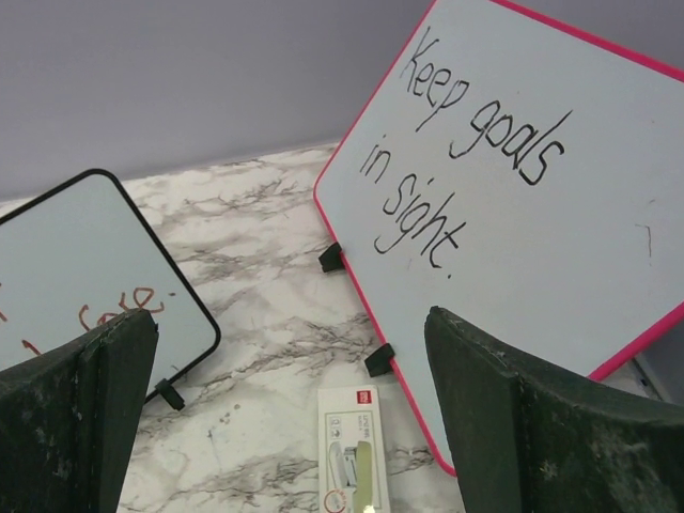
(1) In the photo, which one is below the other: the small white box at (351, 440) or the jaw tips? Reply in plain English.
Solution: The small white box at (351, 440) appears below the jaw tips in the photo.
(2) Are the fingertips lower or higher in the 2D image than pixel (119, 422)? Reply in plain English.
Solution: The fingertips are higher in the 2D image.
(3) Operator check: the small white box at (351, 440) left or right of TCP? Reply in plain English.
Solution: The lateral correction needed for the small white box at (351, 440) is to the right.
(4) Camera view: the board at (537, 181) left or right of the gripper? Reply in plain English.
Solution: Aligning the TCP with the board at (537, 181) requires a shift to the right.
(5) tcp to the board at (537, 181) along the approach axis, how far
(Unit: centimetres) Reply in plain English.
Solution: Ignoring sideways offset, the board at (537, 181) is ahead of the fingertips along the approach axis by 18.6 centimetres.
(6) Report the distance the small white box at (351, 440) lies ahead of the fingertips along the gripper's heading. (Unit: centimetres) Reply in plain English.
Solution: The remaining forward travel before the fingers are even with the small white box at (351, 440) is 4.9 centimetres.
